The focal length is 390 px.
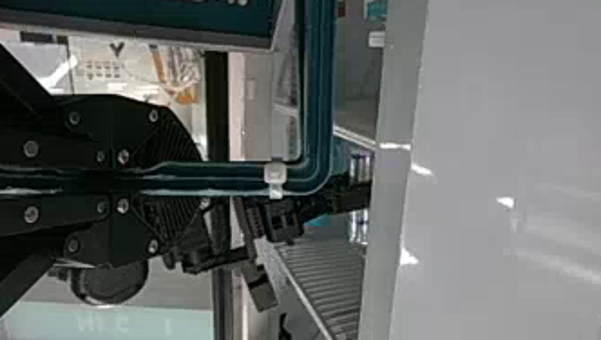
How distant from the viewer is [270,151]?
0.796 m

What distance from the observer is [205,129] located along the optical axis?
31.65 inches

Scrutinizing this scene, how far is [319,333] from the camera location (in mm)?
858

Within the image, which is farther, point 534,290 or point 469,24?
point 534,290

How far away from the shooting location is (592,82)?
28.9 centimetres

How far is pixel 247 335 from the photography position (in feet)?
2.971

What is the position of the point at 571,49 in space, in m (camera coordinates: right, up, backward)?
(0.195, 0.087, -0.272)

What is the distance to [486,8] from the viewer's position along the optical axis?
238 mm

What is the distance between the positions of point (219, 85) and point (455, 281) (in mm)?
575

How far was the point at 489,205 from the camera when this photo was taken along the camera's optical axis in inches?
11.16

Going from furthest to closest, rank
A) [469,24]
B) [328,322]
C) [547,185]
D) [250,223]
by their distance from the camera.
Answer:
[328,322], [250,223], [547,185], [469,24]

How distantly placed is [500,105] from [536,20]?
6.0cm

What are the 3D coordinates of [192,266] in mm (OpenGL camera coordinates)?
(-131, -119, -484)

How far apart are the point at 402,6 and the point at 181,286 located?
0.829 meters

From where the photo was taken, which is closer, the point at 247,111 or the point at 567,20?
the point at 567,20

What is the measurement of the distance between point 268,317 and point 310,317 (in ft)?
0.343

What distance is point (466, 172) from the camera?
26.7cm

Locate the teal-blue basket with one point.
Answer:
(319,75)
